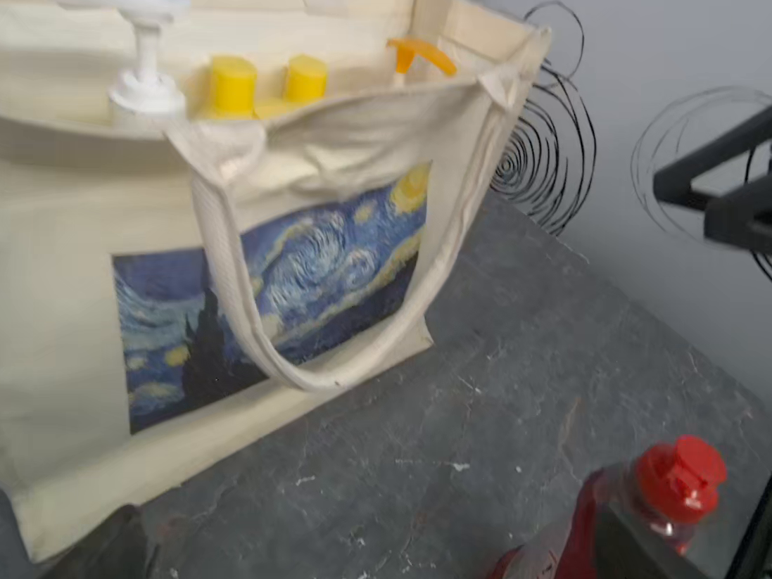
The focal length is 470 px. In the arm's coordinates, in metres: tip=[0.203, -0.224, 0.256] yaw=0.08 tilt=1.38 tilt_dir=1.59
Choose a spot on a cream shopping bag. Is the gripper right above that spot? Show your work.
Cream shopping bag: pixel (162, 285)
Spot straight below the gripper: below the picture
Gap right in the picture ~ -0.078 m
Gap up in the picture ~ 0.122 m
Picture right, in the arm's axes = (cos(yaw), sin(yaw)) = (cos(0.08), sin(0.08)) = (0.997, 0.080)
Picture up, in the arm's axes = (-sin(yaw), cos(yaw)) = (-0.080, 0.997)
Move = gap right * picture right + gap up * picture up = -0.078 * (0.997, 0.080) + 0.122 * (-0.080, 0.997) = (-0.088, 0.115) m
New position = tip + move = (0.203, -0.224) + (-0.088, 0.115) = (0.115, -0.109) m
Length of the move = sqrt((-0.088)**2 + 0.115**2) = 0.145 m
Lined up (within 0.02 m)? 0.145 >= 0.02, so no
